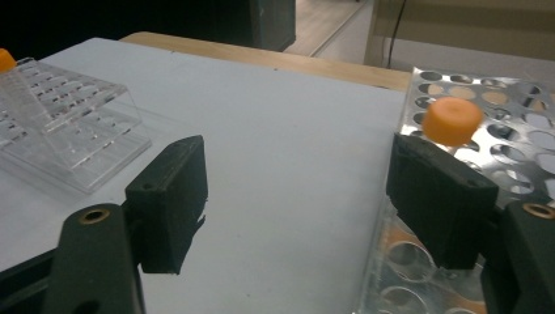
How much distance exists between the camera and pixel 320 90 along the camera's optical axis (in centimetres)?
37.9

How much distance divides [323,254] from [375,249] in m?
0.082

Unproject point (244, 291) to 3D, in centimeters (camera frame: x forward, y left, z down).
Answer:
(19.4, 2.3, 9.2)

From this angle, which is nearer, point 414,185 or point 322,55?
point 414,185

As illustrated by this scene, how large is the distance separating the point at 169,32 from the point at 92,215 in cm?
142.8

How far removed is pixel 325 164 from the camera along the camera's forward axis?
0.279 meters

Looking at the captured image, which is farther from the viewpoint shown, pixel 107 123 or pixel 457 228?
pixel 107 123

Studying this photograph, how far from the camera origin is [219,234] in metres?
0.227

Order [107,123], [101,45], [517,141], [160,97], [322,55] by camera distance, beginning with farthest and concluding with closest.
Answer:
[322,55], [101,45], [160,97], [107,123], [517,141]

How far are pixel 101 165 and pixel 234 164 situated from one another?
0.135 meters

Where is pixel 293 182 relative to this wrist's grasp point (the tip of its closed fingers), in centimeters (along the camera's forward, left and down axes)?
(15.2, -0.7, 1.7)

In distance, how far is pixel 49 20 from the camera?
0.840 meters

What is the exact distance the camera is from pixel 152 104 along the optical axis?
0.374 m

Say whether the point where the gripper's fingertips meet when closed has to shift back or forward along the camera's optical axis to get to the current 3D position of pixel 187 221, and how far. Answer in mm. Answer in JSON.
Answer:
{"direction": "back", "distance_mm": 30}

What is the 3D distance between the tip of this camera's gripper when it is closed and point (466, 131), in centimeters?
6.9

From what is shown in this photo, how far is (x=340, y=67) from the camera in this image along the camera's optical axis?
1.551 feet

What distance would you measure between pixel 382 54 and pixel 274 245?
4.825ft

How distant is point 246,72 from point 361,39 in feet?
6.942

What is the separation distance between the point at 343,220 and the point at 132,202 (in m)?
0.190

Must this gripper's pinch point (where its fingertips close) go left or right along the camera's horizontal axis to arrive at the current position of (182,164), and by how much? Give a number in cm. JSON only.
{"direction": "left", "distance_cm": 3.6}

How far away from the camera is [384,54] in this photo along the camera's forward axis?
1.446 m

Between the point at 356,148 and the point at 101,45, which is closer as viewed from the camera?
the point at 356,148

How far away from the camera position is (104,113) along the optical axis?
299 mm

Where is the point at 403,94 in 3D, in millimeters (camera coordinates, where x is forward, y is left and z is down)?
(363, -162, -79)

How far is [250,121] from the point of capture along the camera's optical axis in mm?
336

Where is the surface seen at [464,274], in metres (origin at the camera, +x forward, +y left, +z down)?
(0.122, -0.081, 0.051)

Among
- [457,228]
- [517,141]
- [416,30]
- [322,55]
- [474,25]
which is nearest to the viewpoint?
[457,228]
